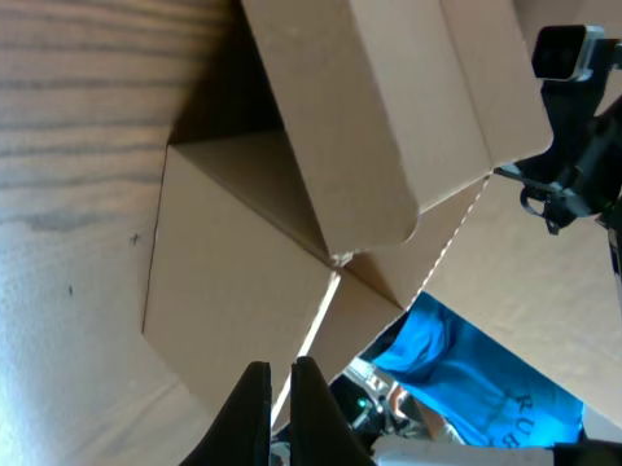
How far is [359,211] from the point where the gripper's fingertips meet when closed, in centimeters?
6.2

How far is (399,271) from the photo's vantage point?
35.1 centimetres

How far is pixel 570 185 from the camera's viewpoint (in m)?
0.341

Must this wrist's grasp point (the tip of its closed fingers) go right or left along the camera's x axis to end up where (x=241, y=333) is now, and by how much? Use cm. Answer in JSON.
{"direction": "left", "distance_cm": 2.3}

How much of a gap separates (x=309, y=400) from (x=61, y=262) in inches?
5.96

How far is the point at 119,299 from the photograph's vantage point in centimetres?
22.1

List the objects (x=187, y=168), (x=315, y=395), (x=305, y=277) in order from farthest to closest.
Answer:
(x=187, y=168) → (x=305, y=277) → (x=315, y=395)

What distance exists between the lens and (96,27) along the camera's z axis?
0.445 feet

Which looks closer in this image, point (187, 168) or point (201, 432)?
point (187, 168)

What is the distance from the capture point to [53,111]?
0.457 feet

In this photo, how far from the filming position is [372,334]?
1.049ft

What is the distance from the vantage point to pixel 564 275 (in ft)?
2.764

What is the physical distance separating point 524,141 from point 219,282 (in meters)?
0.214

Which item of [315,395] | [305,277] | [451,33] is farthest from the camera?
[451,33]

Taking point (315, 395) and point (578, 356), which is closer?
point (315, 395)

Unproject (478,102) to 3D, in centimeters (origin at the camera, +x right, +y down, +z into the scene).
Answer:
(10.8, -8.5, 28.3)

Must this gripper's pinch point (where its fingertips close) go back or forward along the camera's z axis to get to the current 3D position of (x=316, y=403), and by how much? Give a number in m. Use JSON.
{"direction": "back", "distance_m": 0.023}

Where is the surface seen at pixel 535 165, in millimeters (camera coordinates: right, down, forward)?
(179, -55, 352)

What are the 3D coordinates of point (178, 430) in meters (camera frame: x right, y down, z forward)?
(-0.126, 0.188, 0.388)

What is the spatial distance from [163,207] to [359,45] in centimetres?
12.6

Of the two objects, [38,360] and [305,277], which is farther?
[38,360]

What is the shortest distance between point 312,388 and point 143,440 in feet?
1.095

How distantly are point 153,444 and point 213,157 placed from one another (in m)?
0.300

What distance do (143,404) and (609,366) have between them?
34.70 inches

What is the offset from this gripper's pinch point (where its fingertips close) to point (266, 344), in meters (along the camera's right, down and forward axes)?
(-0.011, 0.015, 0.087)

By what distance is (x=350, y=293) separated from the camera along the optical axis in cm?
35.3

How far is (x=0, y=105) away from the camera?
0.410ft
